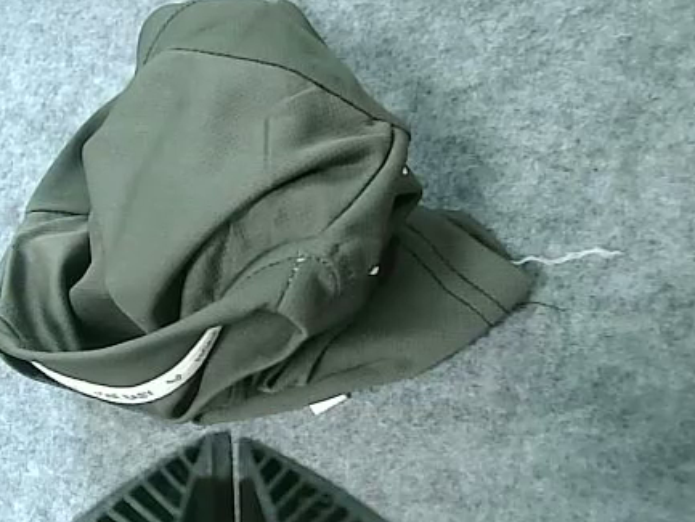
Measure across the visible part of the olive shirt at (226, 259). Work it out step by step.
Physical size ≈ 13.0 cm
Endpoints: (81, 392), (387, 113)
Apparent size = √((387 − 81)² + (392 − 113)²) = 414 px
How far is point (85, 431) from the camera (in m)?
0.294
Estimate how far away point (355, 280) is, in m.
0.190
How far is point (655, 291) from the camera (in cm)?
22.2
